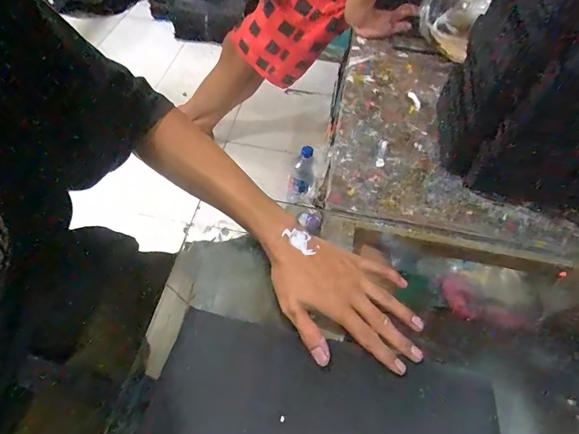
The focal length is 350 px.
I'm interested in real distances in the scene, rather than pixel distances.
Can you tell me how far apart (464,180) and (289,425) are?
1.281 ft

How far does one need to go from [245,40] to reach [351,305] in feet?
2.648

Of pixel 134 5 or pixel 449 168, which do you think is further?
pixel 134 5

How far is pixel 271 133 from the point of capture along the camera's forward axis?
4.711ft

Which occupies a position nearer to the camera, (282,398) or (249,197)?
(282,398)

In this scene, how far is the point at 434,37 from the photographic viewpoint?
64.6cm

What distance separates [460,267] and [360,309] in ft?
0.526

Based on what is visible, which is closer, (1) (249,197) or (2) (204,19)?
(1) (249,197)

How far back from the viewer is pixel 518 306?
1.424 ft

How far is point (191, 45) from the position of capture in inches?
65.13

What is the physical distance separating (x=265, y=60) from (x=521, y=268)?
753mm

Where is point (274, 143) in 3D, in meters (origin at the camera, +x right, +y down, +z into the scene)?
(-0.063, -0.304, 1.425)

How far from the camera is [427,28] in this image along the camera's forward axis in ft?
2.157

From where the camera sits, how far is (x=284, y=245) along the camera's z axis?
0.387m

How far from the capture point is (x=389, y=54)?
2.252ft

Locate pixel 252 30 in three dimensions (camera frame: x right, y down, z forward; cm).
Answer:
(-9.6, -47.8, 87.3)

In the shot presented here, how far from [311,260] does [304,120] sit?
1113 mm

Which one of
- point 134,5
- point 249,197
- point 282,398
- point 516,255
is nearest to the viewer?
point 282,398

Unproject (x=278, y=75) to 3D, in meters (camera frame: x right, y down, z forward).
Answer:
(-0.029, -0.371, 0.902)

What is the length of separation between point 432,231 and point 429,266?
0.048 metres

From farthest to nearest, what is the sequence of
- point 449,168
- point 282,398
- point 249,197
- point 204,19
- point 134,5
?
1. point 134,5
2. point 204,19
3. point 449,168
4. point 249,197
5. point 282,398

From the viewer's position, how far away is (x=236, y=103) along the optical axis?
1.399 m

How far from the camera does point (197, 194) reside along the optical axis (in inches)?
17.06
